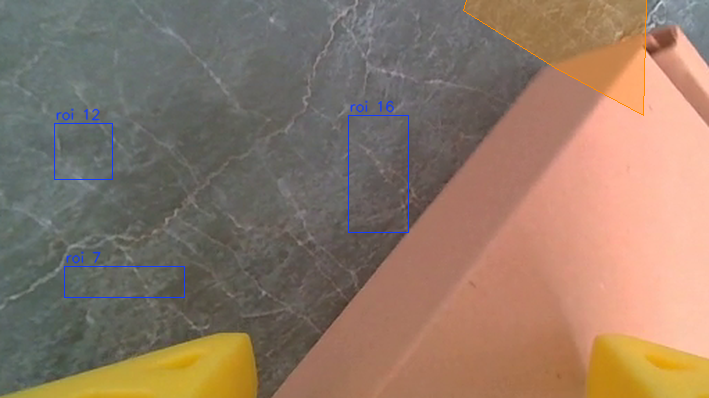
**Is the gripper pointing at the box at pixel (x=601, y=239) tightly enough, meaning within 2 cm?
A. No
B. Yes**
A

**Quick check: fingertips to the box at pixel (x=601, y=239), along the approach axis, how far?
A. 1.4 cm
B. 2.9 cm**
A

